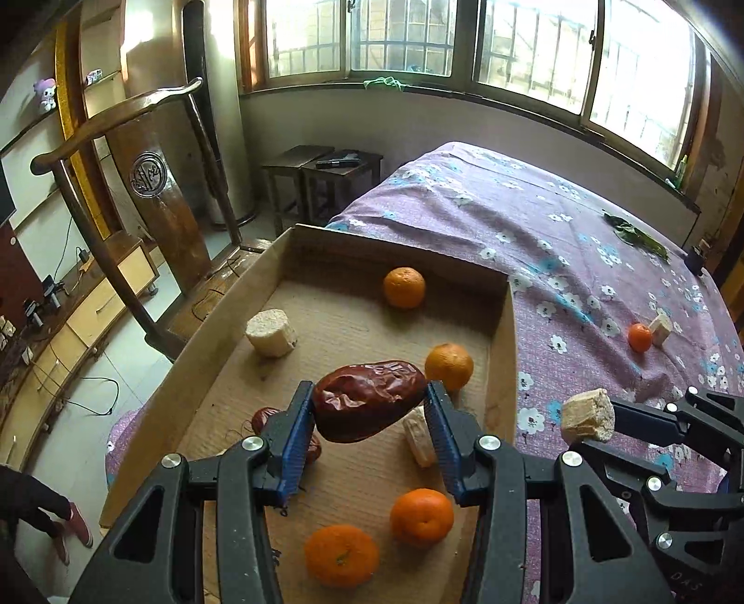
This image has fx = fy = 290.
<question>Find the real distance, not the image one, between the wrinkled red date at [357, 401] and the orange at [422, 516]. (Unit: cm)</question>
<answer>That's roughly 7.9 cm.</answer>
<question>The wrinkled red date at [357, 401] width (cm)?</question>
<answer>About 2.7 cm.</answer>
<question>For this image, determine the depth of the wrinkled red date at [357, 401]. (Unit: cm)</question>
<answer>9.6 cm, roughly.</answer>
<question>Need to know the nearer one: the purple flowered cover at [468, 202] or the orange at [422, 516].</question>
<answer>The orange is closest.</answer>
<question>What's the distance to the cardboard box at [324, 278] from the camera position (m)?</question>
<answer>Looks like 0.261 m.</answer>
